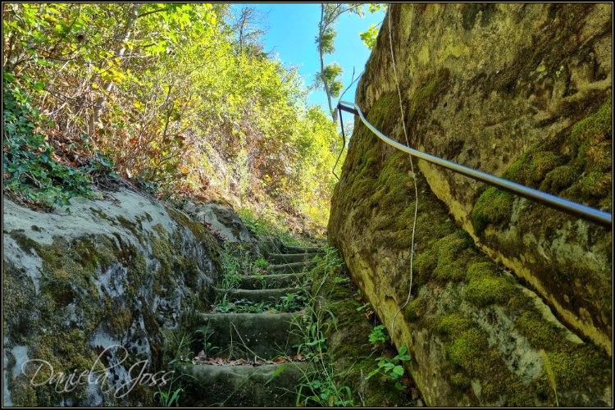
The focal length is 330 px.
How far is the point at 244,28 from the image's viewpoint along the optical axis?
14883 mm

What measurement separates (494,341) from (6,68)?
3562mm

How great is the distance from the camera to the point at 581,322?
3.72 feet

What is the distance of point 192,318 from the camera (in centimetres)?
276

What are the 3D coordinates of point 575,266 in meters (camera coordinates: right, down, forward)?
(0.93, 0.22, 1.15)

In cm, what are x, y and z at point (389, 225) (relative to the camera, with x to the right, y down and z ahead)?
(60, 15, 242)

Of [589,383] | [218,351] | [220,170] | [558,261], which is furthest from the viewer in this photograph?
[220,170]

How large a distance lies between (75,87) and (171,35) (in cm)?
121

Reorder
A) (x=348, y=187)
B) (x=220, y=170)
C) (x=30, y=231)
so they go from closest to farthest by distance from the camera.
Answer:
(x=30, y=231)
(x=348, y=187)
(x=220, y=170)

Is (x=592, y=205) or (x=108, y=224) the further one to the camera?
(x=108, y=224)

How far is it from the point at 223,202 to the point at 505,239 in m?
4.93

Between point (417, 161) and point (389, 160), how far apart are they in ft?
1.31

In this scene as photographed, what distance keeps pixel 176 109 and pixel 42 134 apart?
224 centimetres

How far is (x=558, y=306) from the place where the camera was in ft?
4.05

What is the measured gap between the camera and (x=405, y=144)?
2.64m

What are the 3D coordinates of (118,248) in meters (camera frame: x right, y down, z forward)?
(-1.30, 0.30, 2.26)

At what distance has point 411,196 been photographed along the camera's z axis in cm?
241

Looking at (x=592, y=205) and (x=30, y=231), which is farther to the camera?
(x=30, y=231)

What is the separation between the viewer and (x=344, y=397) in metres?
1.85

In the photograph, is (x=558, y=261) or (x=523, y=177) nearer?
(x=558, y=261)

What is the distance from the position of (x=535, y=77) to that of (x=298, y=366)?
213 centimetres

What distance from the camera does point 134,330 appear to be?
6.84 ft

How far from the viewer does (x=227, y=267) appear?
4137mm
